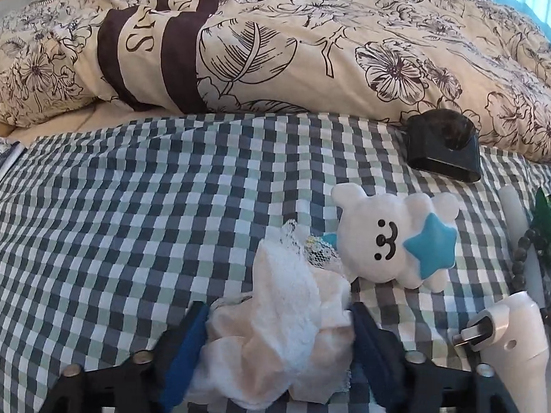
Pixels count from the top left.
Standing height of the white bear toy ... 4.6 centimeters
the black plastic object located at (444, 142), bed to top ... 4.3 centimeters
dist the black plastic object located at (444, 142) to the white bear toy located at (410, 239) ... 13.2 centimeters
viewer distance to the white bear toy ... 10.7 centimeters
